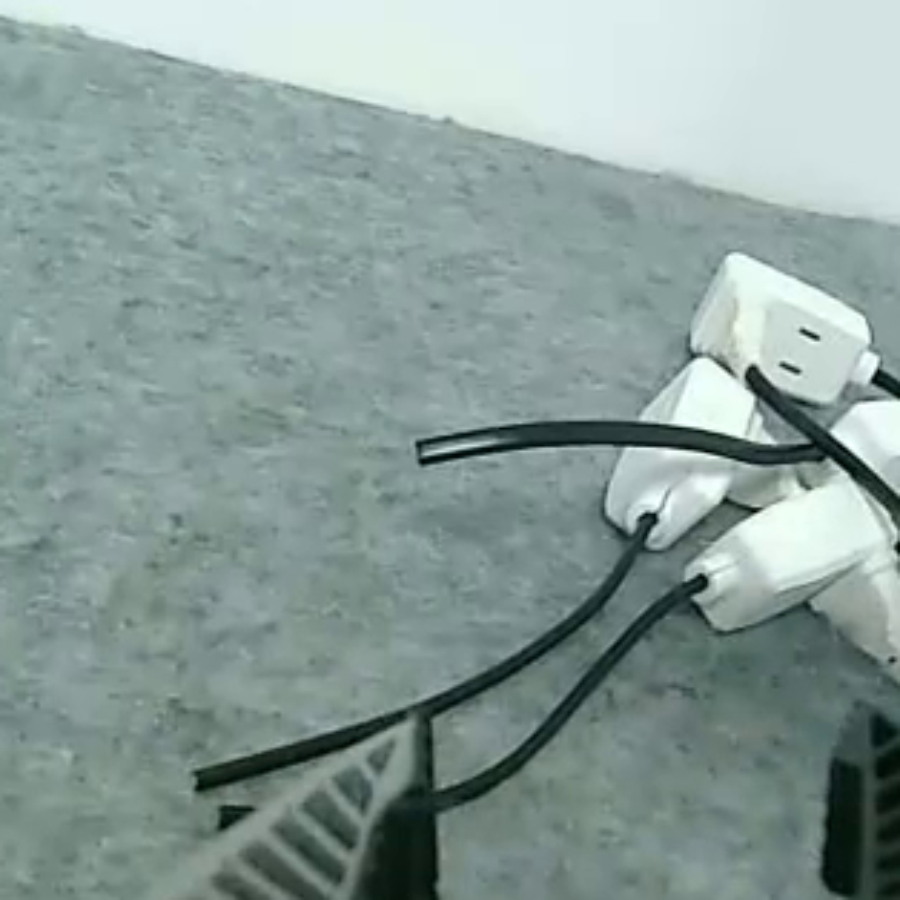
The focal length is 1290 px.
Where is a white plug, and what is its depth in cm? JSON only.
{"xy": [769, 319], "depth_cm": 38.7}
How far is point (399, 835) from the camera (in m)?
0.112
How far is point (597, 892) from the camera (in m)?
0.248
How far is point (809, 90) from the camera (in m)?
0.483
